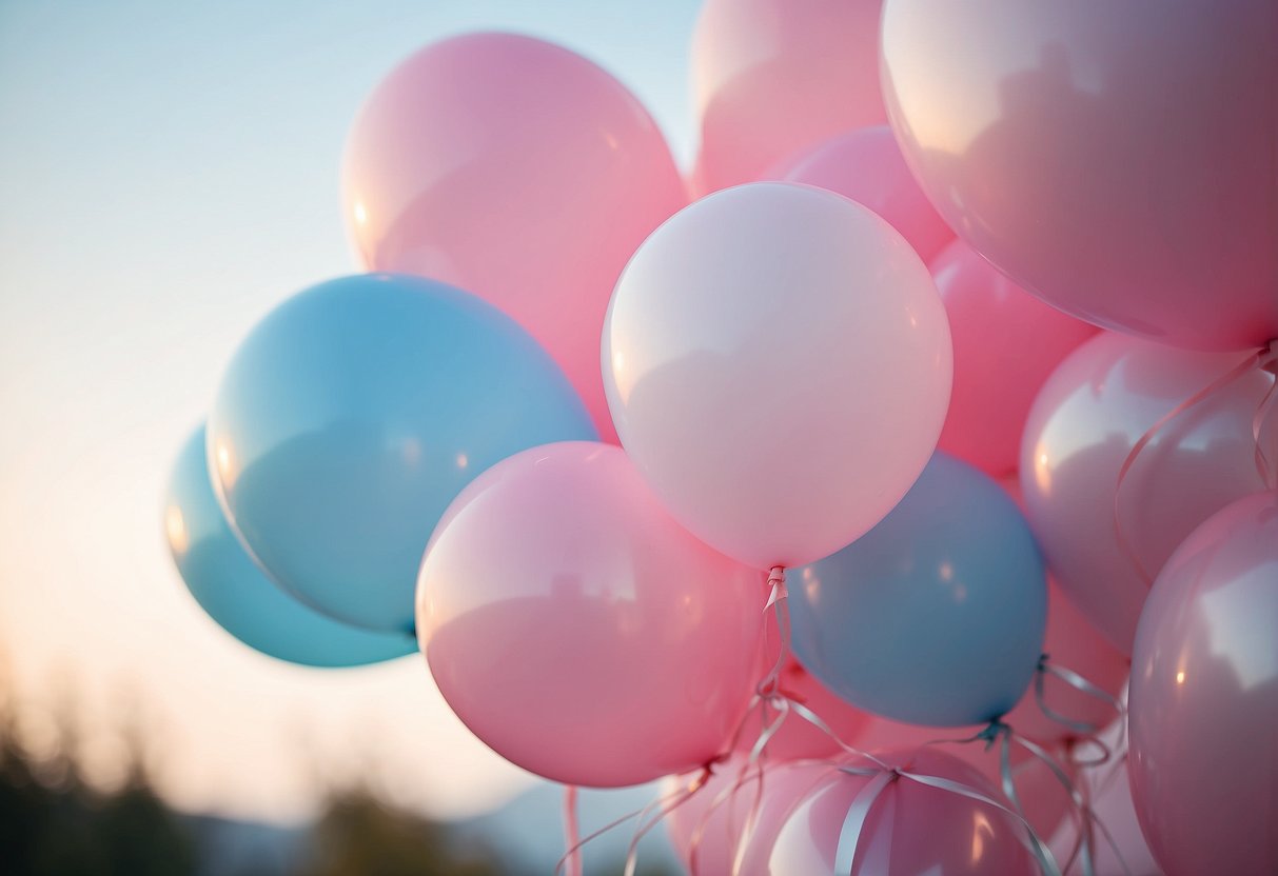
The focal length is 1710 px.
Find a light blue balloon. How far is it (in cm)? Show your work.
Position in the image: (372, 432)
Edge pixels: (250, 546), (506, 317)
Apparent size = √((506 - 250)² + (546 - 317)²) = 343 px
Physical size ≈ 25.3 cm
Distance from the camera = focal length · physical size / apparent size = 1710 · 25.3 / 343 = 126.1 cm
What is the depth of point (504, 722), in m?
1.158
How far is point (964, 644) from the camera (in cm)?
118.2
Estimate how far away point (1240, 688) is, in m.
0.987
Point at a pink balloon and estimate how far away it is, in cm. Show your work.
Position in the image: (511, 186)
Edge pixels: (385, 79), (615, 275)
Apparent size = √((615 - 385)² + (275 - 79)²) = 302 px
Physical size ≈ 24.6 cm
Distance from the camera = focal length · physical size / apparent size = 1710 · 24.6 / 302 = 139.3 cm
